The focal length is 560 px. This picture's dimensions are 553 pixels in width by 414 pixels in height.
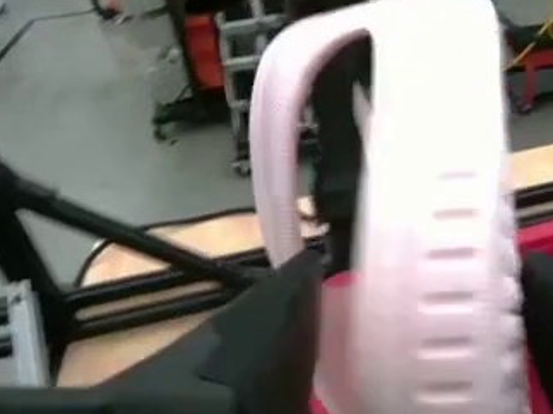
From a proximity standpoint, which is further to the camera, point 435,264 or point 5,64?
point 5,64

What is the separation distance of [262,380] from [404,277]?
0.113ft

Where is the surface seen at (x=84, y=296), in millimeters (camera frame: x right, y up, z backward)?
(-220, -104, -696)

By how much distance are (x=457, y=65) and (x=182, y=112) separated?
274.6cm

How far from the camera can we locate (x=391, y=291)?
9.3 cm

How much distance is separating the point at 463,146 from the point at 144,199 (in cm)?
235.0

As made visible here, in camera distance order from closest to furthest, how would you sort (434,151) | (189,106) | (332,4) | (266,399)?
1. (266,399)
2. (434,151)
3. (332,4)
4. (189,106)

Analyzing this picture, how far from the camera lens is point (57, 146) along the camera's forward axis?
2.89 meters

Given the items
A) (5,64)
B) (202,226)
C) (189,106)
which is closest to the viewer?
(202,226)

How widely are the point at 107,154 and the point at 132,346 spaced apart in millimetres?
2195

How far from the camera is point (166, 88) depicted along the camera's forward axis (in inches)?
110.71

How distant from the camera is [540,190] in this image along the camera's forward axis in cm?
70.9

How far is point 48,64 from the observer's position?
382.4 cm

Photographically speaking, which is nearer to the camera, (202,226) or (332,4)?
(332,4)

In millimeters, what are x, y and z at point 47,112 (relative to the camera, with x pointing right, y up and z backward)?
(-1235, 526, -3222)

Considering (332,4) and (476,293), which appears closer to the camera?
(476,293)

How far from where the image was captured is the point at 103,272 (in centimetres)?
75.8

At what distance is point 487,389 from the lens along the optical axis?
87 millimetres

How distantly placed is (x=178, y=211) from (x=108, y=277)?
1.52m

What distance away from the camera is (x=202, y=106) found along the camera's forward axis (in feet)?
8.89

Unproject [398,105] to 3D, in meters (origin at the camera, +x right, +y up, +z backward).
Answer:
(0.023, 0.019, -0.102)

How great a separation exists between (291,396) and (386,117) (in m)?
0.05

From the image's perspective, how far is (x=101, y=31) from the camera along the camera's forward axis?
4.16 metres
